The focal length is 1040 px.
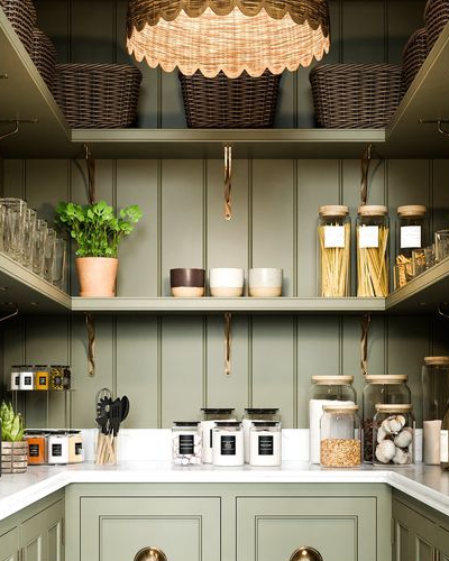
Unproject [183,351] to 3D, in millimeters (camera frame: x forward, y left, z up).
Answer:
(4090, 160, -279)

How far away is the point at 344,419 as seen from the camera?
12.6 feet

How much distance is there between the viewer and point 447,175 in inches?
163

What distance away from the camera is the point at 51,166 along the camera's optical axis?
4.16 meters

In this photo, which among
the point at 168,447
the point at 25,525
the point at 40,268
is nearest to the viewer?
the point at 25,525

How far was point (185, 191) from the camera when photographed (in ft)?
13.6

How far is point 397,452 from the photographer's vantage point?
375cm

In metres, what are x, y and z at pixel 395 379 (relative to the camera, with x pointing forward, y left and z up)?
(3.84, -0.63, -0.37)

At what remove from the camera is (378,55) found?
4.16 m

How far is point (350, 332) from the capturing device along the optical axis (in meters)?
4.09

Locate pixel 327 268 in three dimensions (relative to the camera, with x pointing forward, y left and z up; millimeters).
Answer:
(3979, -392, 45)

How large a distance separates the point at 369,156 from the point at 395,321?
0.66 meters

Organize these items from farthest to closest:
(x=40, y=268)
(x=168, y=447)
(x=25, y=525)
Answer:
(x=168, y=447), (x=40, y=268), (x=25, y=525)

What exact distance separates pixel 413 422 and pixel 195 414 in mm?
841

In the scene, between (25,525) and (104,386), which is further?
(104,386)

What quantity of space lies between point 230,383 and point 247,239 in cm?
57

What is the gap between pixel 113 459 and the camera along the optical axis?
3.82m

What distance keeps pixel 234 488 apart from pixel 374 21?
1.96 meters

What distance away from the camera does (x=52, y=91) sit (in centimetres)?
383

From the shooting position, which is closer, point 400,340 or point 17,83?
point 17,83

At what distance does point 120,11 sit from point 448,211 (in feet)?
5.04

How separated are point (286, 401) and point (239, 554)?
771mm
